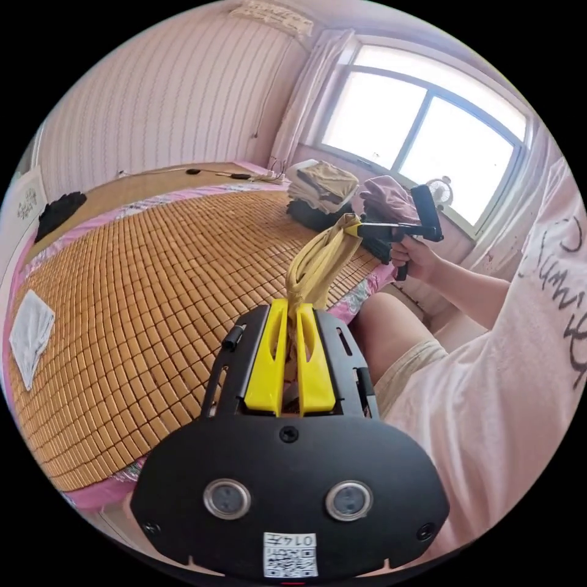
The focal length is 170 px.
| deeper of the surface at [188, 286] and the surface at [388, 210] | The surface at [388, 210]. |
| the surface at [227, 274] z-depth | 16.4 inches. |
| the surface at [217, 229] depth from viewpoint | 21.3 inches. |
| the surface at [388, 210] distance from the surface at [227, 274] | 28.0 inches. |
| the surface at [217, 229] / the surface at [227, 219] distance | 3.7 inches. |
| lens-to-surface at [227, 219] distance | 23.8 inches. |
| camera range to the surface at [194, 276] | 15.0 inches. |
